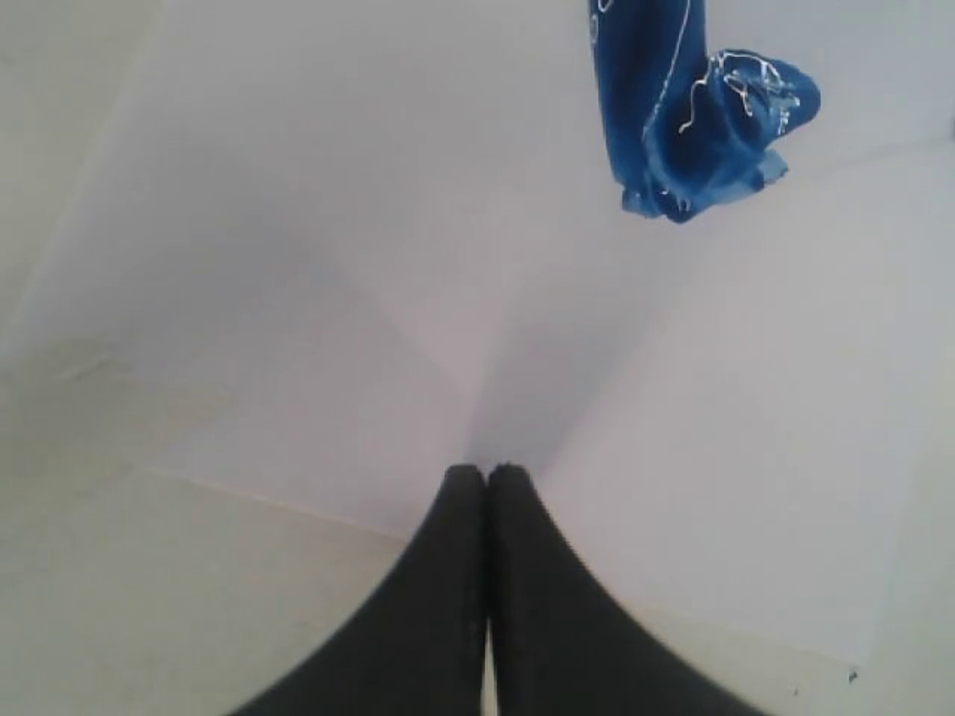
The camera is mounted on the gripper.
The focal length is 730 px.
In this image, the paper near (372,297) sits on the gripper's left.
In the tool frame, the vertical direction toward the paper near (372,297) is up.
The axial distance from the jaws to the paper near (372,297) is 1.3 cm.
